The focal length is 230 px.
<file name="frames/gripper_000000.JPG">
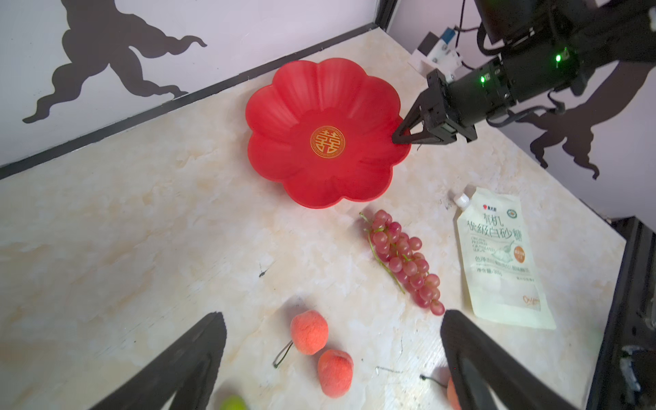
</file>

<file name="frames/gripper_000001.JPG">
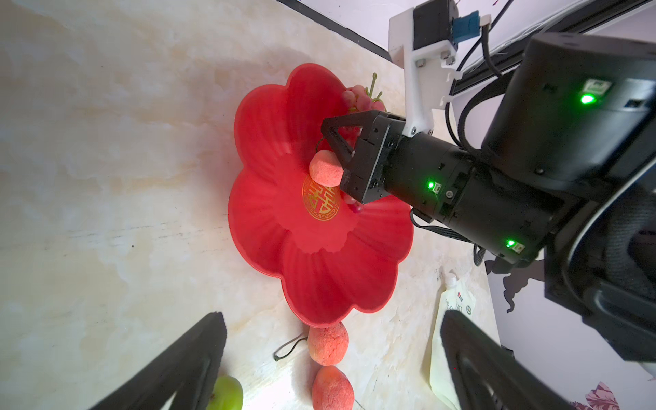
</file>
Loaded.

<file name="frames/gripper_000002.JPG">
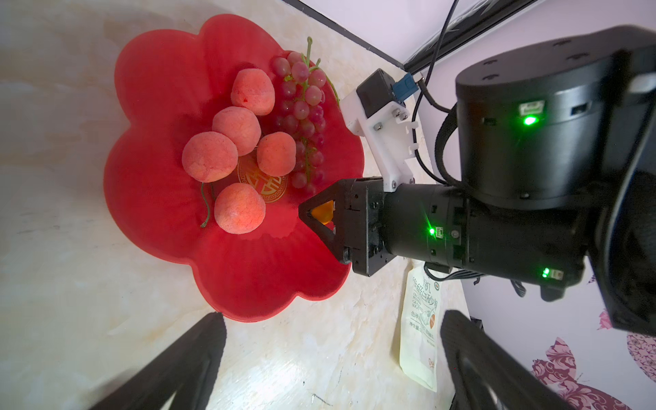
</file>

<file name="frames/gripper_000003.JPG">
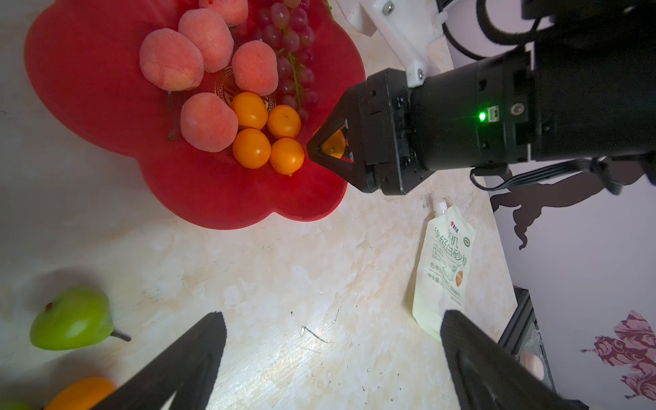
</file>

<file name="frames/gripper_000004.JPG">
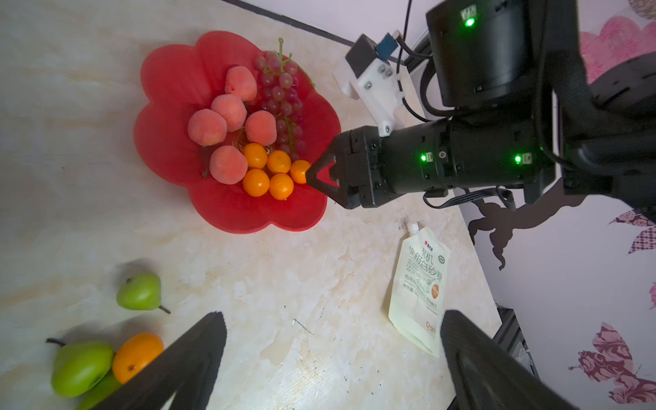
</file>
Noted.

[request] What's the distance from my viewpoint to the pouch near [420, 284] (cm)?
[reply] 42.4
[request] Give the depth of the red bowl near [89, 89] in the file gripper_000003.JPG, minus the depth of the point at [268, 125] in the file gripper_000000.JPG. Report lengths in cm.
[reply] -23.4
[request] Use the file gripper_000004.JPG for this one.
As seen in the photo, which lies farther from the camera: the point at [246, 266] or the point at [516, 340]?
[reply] point at [516, 340]
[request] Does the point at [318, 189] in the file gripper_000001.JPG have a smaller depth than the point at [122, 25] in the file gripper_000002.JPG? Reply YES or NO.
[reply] NO
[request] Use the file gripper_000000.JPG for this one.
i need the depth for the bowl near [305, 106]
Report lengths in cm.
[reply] 41.0
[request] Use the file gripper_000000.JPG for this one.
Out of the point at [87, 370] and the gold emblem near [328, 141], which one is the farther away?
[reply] gold emblem near [328, 141]
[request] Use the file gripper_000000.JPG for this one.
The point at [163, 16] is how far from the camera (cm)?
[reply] 33.0
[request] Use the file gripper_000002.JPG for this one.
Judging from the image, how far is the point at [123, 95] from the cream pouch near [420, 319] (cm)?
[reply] 47.5
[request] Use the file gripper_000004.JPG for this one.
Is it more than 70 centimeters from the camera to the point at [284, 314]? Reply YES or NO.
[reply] NO
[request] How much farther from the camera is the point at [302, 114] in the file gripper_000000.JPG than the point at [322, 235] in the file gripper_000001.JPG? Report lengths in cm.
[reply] 13.0
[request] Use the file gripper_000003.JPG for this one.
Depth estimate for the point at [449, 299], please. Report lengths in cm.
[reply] 35.6
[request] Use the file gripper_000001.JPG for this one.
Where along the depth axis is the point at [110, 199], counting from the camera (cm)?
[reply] 16.1
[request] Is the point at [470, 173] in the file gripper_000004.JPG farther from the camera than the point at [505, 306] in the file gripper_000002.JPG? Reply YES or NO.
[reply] NO
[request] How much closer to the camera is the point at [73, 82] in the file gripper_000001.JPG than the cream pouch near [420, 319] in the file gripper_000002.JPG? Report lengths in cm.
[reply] 25.1
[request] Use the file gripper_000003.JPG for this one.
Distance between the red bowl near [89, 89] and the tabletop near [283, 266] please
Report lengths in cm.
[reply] 18.1
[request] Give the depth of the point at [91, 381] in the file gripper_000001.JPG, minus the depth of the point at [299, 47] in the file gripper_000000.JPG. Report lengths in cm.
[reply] -38.6
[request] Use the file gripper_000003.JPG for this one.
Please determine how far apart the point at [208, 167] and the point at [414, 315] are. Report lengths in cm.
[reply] 29.4
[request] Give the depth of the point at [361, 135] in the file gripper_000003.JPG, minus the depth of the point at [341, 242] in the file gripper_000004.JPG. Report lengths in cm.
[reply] -21.7
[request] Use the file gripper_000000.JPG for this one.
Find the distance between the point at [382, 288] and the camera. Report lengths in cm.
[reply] 32.2
